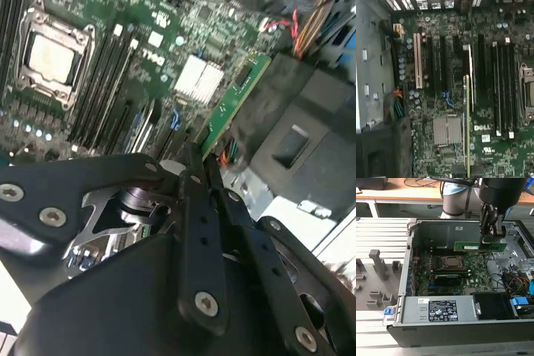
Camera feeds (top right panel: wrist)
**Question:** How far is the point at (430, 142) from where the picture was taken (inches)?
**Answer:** Somewhere near 14.7 inches.

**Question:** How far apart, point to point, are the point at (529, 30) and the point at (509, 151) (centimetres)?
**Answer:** approx 20.1 centimetres

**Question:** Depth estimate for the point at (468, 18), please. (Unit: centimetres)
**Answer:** It's roughly 34.8 centimetres from the lens.

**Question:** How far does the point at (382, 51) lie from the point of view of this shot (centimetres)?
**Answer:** 31.8 centimetres from the camera.

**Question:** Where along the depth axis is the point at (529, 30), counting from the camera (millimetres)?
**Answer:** Approximately 364 millimetres.

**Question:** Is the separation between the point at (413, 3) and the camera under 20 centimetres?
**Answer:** no

